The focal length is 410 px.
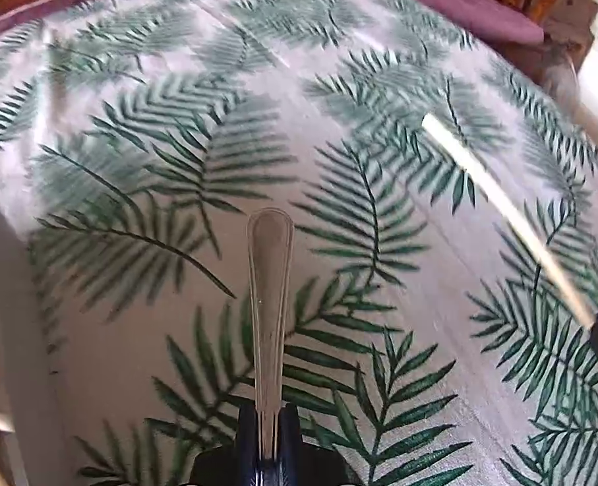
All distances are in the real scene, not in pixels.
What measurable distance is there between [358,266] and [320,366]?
0.194 ft

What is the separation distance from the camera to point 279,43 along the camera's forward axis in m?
0.356

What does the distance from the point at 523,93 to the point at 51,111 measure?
45.7cm

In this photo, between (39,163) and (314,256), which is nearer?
(314,256)

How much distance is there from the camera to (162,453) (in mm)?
143

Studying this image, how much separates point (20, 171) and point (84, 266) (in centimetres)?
10.9

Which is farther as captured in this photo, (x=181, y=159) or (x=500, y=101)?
(x=500, y=101)

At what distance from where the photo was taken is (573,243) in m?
0.249

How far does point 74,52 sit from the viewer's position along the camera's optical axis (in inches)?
13.24

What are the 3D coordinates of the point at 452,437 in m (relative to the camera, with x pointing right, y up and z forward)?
(0.072, -0.085, 0.160)

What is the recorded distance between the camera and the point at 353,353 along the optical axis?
180mm

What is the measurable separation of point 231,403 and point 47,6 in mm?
1033

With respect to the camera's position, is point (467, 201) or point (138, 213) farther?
point (467, 201)

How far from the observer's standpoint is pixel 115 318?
0.176 metres

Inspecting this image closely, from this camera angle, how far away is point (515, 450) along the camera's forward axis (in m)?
0.158

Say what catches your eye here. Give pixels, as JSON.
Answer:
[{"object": "shiny metal fork", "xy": [269, 303]}]

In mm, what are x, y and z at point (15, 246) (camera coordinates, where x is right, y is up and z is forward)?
(-137, 4, 164)

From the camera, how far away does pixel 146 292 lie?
0.186m
